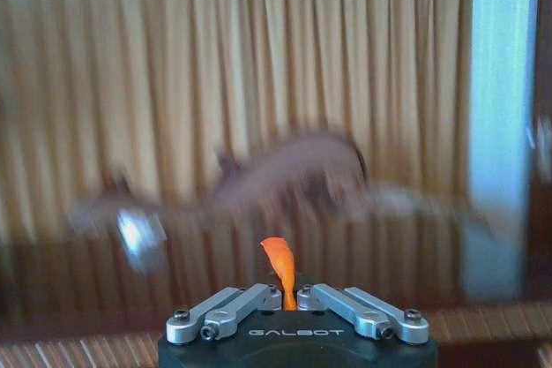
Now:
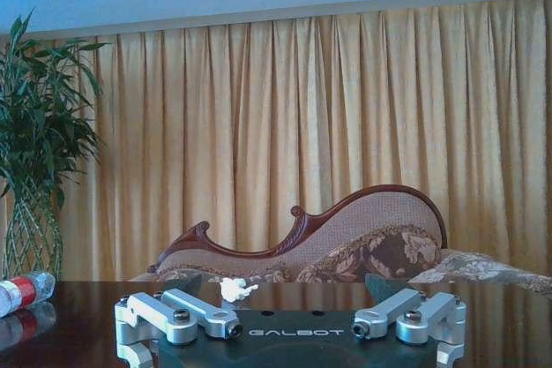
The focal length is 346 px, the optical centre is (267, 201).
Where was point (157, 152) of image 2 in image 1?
[62, 96]
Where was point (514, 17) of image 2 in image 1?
out of view
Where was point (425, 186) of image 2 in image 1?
[349, 125]
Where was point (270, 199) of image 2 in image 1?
[195, 147]
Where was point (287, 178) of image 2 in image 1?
[213, 124]
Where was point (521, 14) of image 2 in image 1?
out of view
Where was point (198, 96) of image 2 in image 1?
[106, 31]
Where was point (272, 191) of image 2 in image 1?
[197, 137]
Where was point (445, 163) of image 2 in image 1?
[368, 106]
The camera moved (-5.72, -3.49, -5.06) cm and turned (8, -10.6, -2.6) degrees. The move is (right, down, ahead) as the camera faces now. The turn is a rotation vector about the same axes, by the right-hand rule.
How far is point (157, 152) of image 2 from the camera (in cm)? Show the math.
Same point in image 1: (62, 96)
Lens distortion: small
Without the rotation = (62, 96) rotated by (-8, 10.6, 2.6) degrees = (149, 147)
Disparity in x = 149 - 157 = -8 px, too small to triangulate
Depth ~ 266.3 cm
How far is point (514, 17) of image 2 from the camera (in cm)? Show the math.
Same point in image 1: out of view, so can't triangulate
Depth ~ 239.4 cm
